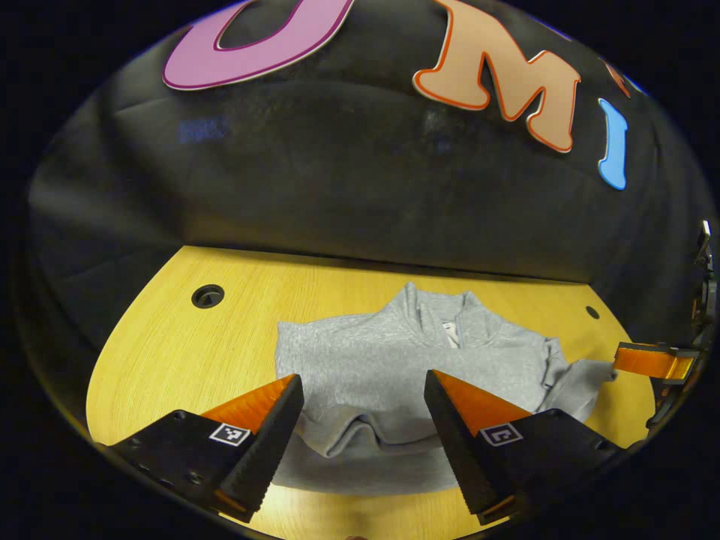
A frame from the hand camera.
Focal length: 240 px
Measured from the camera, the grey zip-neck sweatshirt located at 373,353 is 28 centimeters away.
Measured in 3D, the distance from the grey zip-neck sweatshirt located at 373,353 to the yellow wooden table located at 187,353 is 26 centimeters.
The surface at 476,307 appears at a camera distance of 37 centimeters.
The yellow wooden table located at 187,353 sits 25 centimeters from the camera.
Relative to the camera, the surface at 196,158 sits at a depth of 24 centimeters.
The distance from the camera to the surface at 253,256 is 44 centimeters.
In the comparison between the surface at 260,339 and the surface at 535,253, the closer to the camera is the surface at 260,339.
